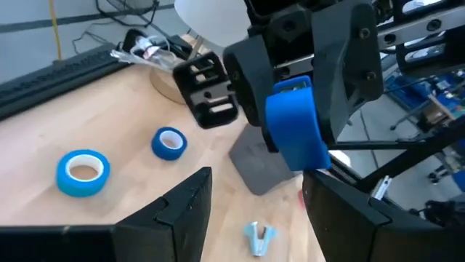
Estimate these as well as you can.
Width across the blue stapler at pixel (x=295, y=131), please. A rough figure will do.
2 cm
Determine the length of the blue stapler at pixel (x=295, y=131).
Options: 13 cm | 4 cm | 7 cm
4 cm
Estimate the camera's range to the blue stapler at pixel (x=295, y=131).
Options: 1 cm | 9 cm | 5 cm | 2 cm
9 cm
